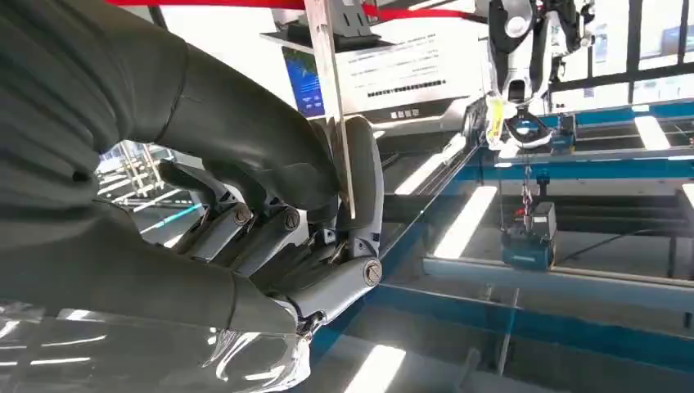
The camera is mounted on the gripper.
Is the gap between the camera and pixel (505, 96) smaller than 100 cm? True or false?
False
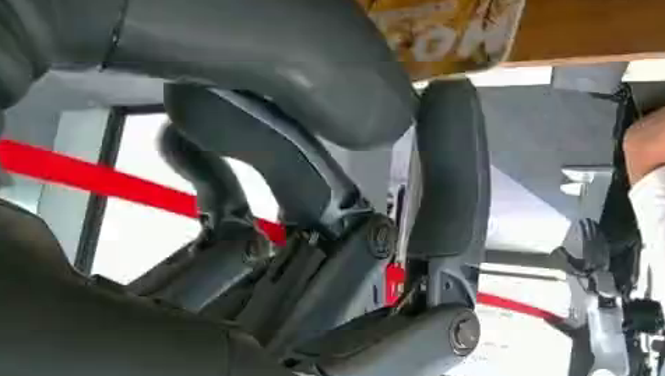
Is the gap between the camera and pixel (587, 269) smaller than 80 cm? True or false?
False
